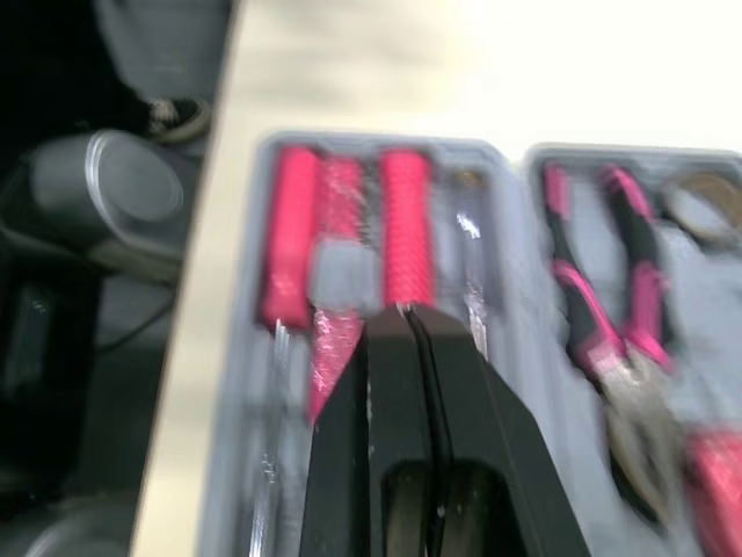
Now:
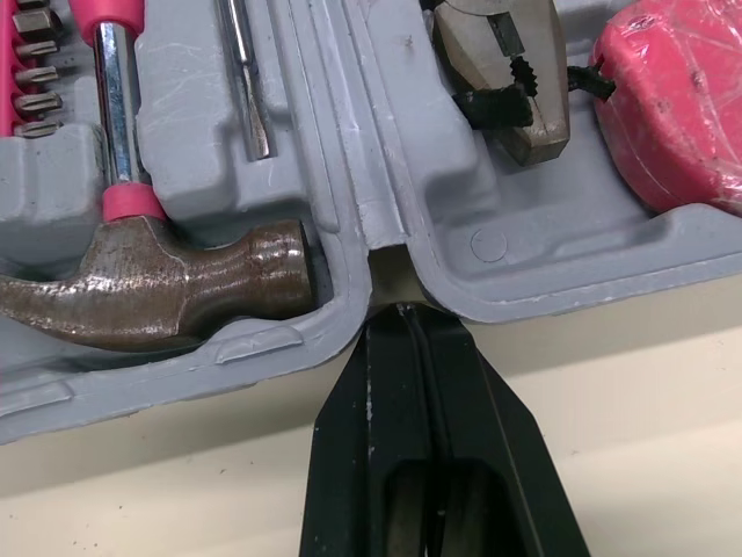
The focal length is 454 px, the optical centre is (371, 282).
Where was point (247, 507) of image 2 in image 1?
out of view
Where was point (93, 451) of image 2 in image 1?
out of view
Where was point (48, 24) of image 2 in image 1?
hidden
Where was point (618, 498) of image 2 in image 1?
out of view
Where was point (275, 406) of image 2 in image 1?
out of view
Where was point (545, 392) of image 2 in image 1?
out of view
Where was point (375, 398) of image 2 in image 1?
on the gripper
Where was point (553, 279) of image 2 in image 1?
out of view
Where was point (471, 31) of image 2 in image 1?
[625, 435]
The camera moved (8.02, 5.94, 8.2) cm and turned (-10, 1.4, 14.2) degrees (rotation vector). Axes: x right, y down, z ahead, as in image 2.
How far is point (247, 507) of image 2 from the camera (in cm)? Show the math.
Match in image 1: out of view, so can't triangulate
Depth ~ 9.5 cm
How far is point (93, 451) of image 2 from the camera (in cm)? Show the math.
Match in image 1: out of view, so can't triangulate
Depth ~ 9.9 cm
